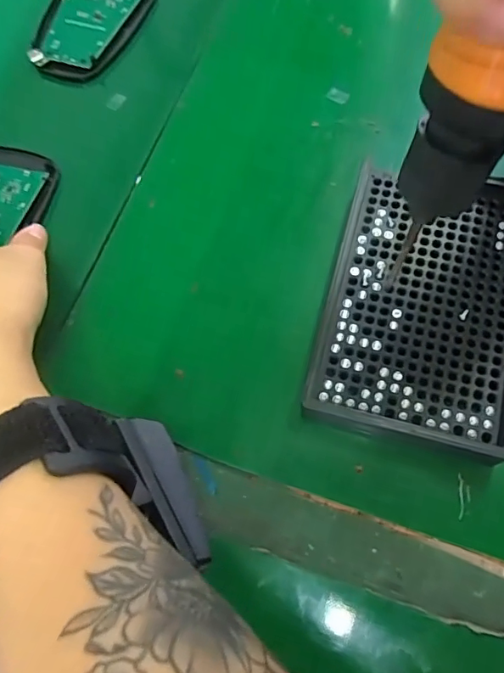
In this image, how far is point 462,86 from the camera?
0.12 meters

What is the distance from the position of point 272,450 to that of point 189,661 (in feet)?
0.42

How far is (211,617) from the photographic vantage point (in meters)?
0.12

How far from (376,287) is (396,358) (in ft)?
0.12

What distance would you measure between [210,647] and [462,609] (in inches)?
5.21

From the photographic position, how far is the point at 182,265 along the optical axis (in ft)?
0.88

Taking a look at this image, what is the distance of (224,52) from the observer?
1.054 ft

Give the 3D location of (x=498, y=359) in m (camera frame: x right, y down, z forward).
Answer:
(0.112, 0.010, 0.219)

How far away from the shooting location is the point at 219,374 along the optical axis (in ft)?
0.81

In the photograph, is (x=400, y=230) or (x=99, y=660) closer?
(x=99, y=660)

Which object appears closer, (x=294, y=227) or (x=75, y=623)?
(x=75, y=623)

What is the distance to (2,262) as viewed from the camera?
0.22m

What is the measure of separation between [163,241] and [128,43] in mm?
159

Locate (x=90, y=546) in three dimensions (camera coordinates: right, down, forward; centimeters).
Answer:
(-4.2, 5.4, 12.9)

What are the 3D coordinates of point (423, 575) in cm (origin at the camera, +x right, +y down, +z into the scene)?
(7.3, 10.1, 20.3)

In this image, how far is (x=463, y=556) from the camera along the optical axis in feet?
0.67

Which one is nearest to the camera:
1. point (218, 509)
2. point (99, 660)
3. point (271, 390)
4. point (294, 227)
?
point (99, 660)

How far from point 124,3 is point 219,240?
0.20 metres

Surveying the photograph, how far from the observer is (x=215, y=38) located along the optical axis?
1.078 ft

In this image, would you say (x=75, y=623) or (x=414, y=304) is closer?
(x=75, y=623)

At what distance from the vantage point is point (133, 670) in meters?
0.11

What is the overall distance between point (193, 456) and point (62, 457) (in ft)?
0.30

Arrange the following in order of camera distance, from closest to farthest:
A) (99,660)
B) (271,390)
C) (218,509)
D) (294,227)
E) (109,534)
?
(99,660) < (109,534) < (218,509) < (271,390) < (294,227)
